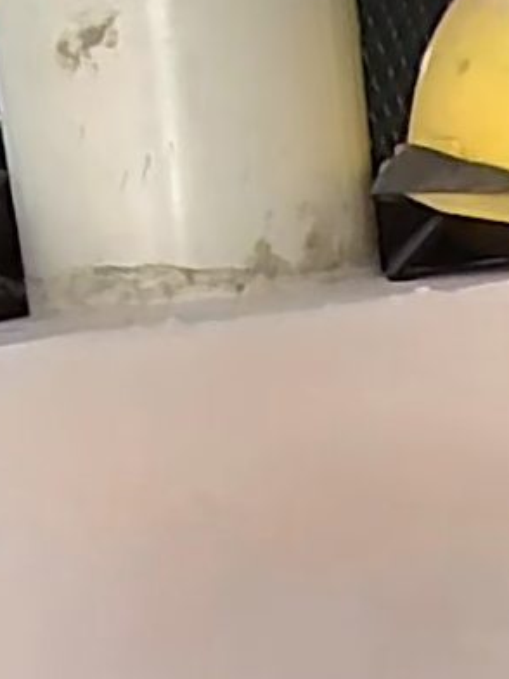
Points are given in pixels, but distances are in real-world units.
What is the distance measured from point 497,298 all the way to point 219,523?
144 millimetres

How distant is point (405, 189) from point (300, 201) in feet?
0.264

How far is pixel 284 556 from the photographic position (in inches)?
17.51

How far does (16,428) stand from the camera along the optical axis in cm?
42.3

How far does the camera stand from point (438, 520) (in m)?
0.453

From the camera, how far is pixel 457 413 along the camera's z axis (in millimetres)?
452

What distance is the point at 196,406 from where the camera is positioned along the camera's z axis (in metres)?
0.435

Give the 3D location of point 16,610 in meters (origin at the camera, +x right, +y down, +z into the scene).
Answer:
(-0.094, 0.106, 0.427)

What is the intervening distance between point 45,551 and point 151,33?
31.5cm

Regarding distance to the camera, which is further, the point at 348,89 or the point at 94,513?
the point at 348,89

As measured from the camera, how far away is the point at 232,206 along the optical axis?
598 millimetres

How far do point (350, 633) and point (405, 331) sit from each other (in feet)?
0.411

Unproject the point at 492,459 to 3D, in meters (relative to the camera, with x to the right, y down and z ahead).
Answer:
(0.099, 0.050, 0.457)

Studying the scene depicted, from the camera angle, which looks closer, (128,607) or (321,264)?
(128,607)

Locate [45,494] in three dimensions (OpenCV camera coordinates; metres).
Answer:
(-0.081, 0.060, 0.427)

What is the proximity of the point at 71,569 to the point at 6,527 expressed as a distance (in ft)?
0.100

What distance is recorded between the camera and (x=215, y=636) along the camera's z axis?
0.442 m

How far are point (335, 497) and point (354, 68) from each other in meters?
0.292

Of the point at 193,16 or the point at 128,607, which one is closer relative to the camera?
the point at 128,607

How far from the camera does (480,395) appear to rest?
0.453 m

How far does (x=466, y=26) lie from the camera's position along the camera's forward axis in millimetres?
569
